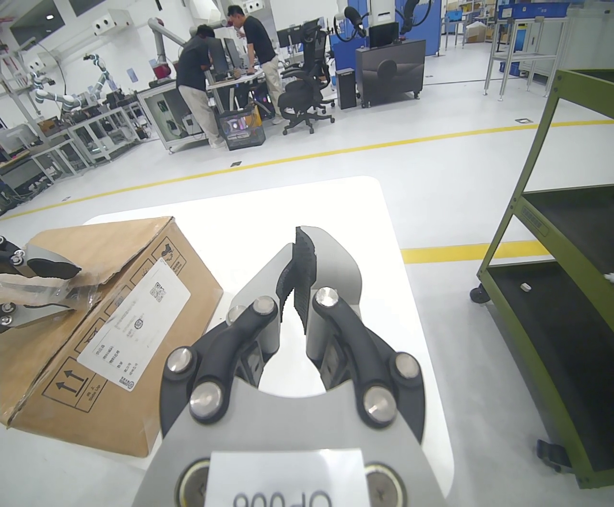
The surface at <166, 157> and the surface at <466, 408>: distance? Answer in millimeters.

Around 4046 mm.

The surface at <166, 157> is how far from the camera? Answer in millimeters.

It's 3335 mm away.

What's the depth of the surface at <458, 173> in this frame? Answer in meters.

Maybe 1.560 m.

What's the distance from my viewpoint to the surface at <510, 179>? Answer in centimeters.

Somewhere near 140.0 cm.

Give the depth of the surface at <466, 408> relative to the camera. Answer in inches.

Depth: 25.9 in.

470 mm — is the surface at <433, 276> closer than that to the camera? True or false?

False

